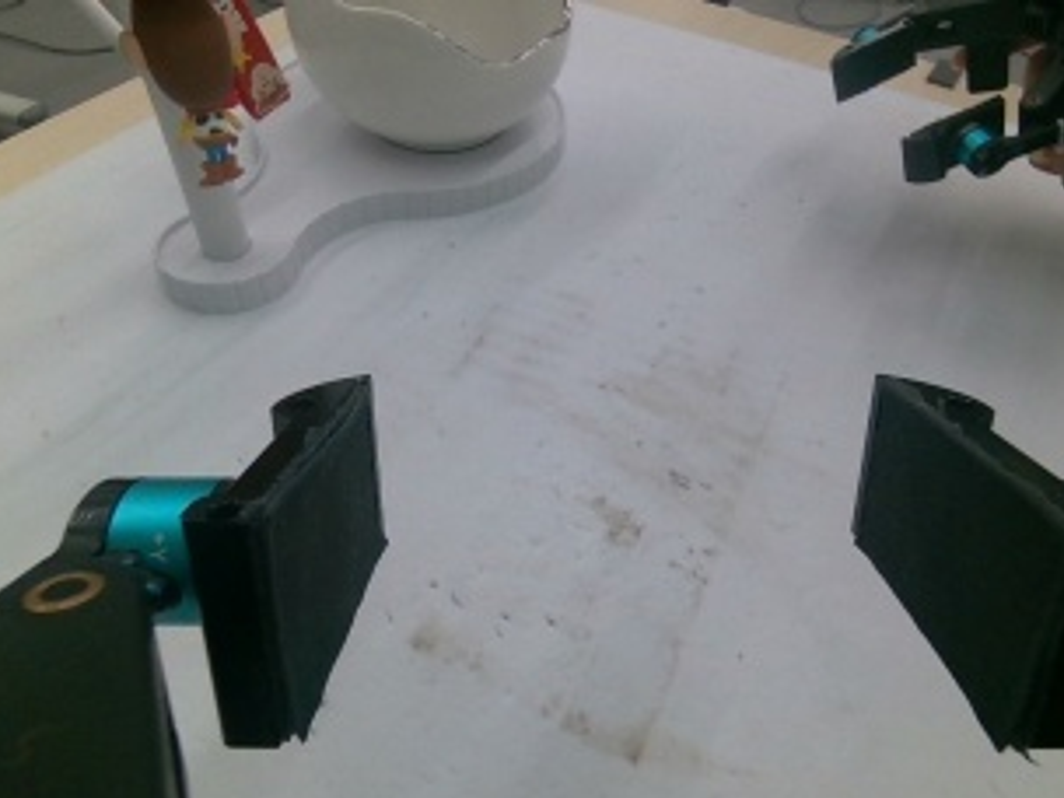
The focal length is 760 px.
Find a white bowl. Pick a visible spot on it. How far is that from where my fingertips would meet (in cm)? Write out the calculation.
Where the fingertips would meet: at (617, 470), depth ≈ 11.4 cm
White bowl: at (432, 68), depth ≈ 32.6 cm
Forward = object depth - fingertip depth = 32.6 - 11.4 = 21.2 cm
Right of the fingertips ≈ -6.2 cm
Down from the fingertips ≈ -15.9 cm
Total distance = sqrt(forward^2 + right^2 + down^2) = sqrt(21.2^2 + (-6.2)^2 + (-15.9)^2) = 27.2 cm
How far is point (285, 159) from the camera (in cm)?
37.2
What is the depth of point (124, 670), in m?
0.057
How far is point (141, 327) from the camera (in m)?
0.308
